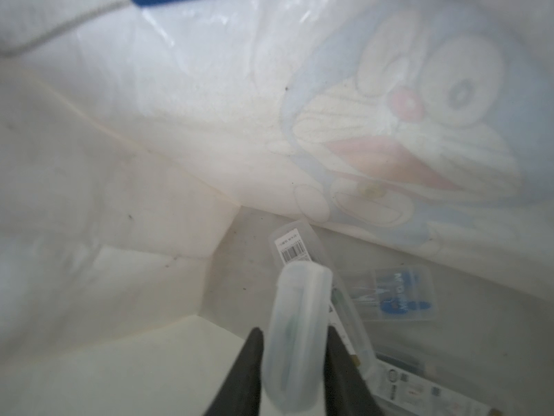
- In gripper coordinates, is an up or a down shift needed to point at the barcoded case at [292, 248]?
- In the end effector's frame, the vertical direction toward the barcoded case at [292, 248] is down.
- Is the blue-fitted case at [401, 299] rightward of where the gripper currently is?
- yes
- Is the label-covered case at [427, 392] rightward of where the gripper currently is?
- yes
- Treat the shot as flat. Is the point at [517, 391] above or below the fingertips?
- The point at [517, 391] appears below the fingertips in the shot.
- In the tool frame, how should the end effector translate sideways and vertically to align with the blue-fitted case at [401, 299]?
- Move the gripper 9.4 centimetres to the right and 7.1 centimetres down.
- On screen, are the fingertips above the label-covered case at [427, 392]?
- Yes.
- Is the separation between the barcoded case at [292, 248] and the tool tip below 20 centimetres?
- yes
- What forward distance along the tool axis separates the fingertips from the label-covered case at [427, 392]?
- About 3.5 centimetres.
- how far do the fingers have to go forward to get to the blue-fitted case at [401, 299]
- Estimated 8.7 centimetres.
